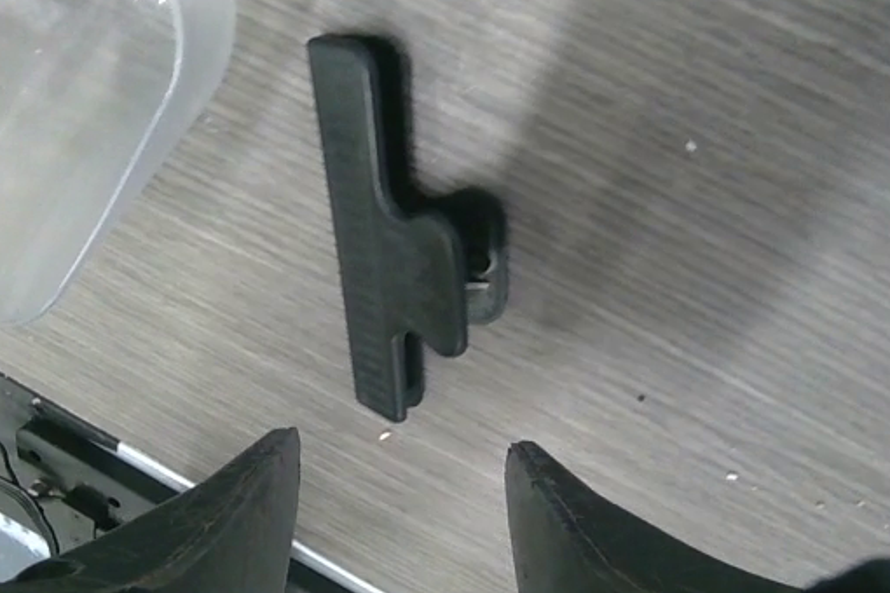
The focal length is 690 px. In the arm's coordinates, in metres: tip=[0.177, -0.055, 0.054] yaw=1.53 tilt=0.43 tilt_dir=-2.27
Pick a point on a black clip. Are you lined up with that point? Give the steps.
Black clip: at (384, 279)
Where the gripper would land: (461, 337)
Gap right in the picture ~ -0.017 m
Gap up in the picture ~ 0.020 m
Picture right, in the arm's axes = (cos(yaw), sin(yaw)) = (cos(1.53), sin(1.53)) = (0.041, 0.999)
Picture up, in the arm's axes = (-sin(yaw), cos(yaw)) = (-0.999, 0.041)
Move = gap right * picture right + gap up * picture up = -0.017 * (0.041, 0.999) + 0.020 * (-0.999, 0.041) = (-0.021, -0.016) m
Goal = tip + move = (0.177, -0.055) + (-0.021, -0.016) = (0.156, -0.071) m
Distance to move = sqrt((-0.021)**2 + (-0.016)**2) = 0.026 m
Lined up (within 0.02 m)? 0.026 >= 0.02, so no
